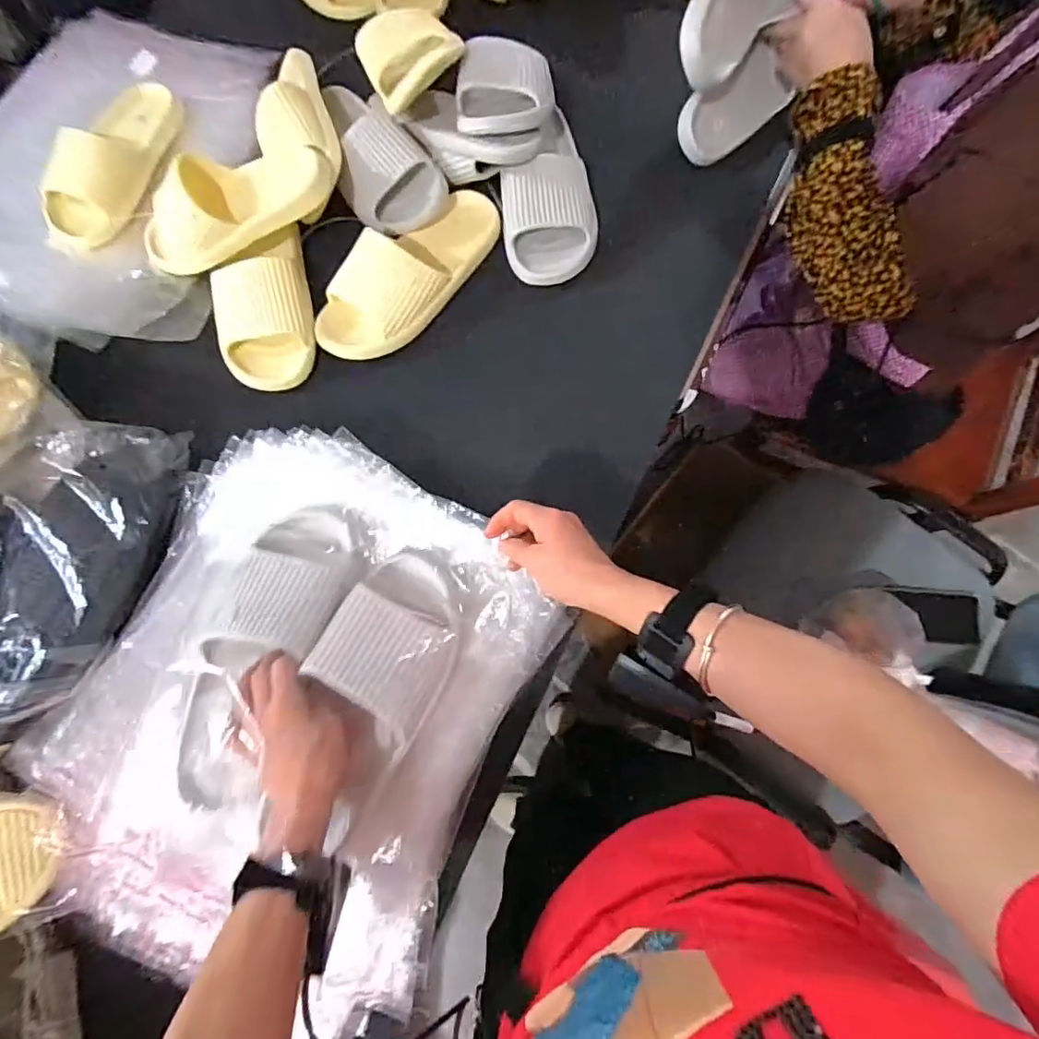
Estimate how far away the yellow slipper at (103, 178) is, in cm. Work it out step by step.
Edge pixels: (150, 82), (59, 249)
Actual size across the line of sight ≈ 22.3 cm
Size in the image = √((150 − 59)² + (249 − 82)²) = 190 px
Focal length ≈ 560 px
Distance from the camera = focal length × actual size ÷ size in the image = 560 × 22.3 ÷ 190 = 65.7 cm
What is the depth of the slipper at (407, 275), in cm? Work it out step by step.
Edge pixels: (474, 190), (332, 356)
Actual size across the line of sight ≈ 24.9 cm
Size in the image = √((474 − 332)² + (356 − 190)²) = 218 px
Distance from the camera = focal length × actual size ÷ size in the image = 560 × 24.9 ÷ 218 = 64.0 cm
